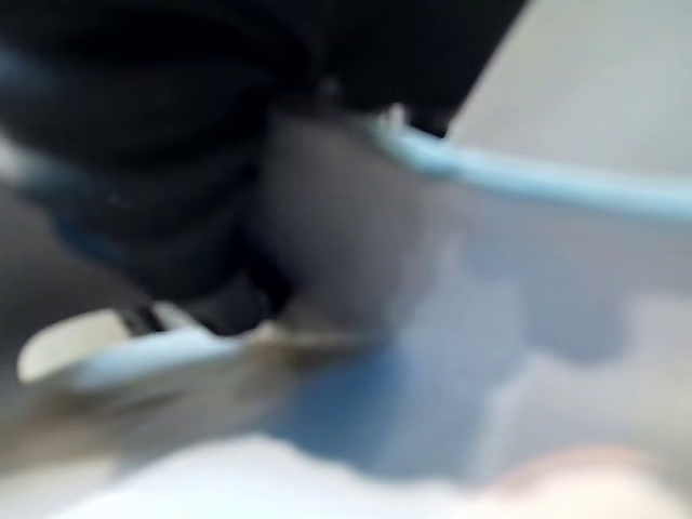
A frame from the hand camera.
Q1. Give me the depth of the spot at (290, 461).
A1. 9.8 centimetres.

Q2. is the camera less than 7 centimetres away from the spot at (384, 463)
A2. No.

Q3. Check if the spot at (382, 236) is closer to camera than the spot at (180, 233).
A3. No.

